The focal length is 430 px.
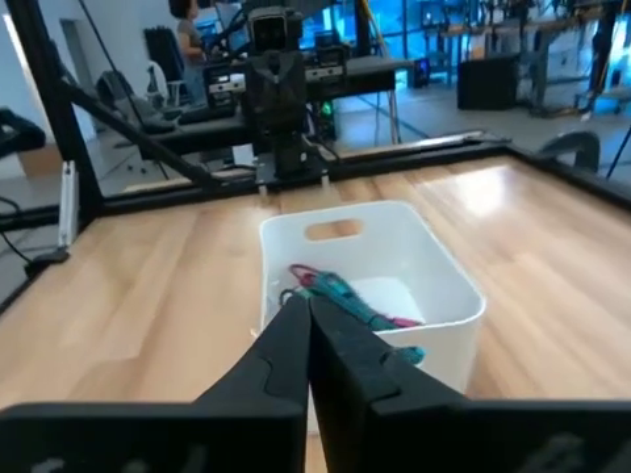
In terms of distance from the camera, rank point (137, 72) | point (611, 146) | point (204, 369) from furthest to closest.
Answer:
point (137, 72)
point (611, 146)
point (204, 369)

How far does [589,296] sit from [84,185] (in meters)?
0.712

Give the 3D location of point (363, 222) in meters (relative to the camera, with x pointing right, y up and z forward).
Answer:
(0.044, 0.013, 0.414)

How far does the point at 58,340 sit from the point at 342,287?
285 mm

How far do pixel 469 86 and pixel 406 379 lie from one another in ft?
17.787

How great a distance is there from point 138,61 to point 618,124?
14.710 feet

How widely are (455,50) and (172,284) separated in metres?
5.385

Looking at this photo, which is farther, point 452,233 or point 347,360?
point 452,233

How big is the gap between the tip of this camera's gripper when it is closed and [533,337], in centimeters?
29.2

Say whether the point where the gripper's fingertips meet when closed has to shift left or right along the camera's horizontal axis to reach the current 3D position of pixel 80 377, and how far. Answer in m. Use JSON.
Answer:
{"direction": "left", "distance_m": 0.199}

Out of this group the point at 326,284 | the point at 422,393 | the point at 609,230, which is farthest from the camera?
the point at 609,230

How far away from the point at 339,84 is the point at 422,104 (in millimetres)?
5142

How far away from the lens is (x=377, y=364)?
0.070 meters

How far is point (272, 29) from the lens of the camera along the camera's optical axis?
1.763 feet

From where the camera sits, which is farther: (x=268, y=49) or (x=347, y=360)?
(x=268, y=49)

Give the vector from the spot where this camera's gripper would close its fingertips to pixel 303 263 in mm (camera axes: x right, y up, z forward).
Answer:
(-12, -8, 314)

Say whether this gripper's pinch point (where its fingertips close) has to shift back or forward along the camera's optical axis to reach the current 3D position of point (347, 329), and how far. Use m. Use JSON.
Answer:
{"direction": "back", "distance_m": 0.024}

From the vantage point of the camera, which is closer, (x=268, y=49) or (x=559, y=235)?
(x=559, y=235)

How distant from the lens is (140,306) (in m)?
0.440

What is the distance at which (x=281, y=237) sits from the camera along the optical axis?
0.410 m

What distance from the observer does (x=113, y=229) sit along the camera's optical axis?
2.184 ft

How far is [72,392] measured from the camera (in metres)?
0.329

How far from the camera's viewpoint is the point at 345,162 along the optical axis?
0.779m

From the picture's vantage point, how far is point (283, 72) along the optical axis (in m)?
0.514

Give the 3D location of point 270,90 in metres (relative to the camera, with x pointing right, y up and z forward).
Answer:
(-0.056, 0.178, 0.517)

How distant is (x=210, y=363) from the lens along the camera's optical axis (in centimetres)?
34.7

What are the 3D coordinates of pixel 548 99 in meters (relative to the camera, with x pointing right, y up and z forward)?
(2.378, 1.411, 4.643)
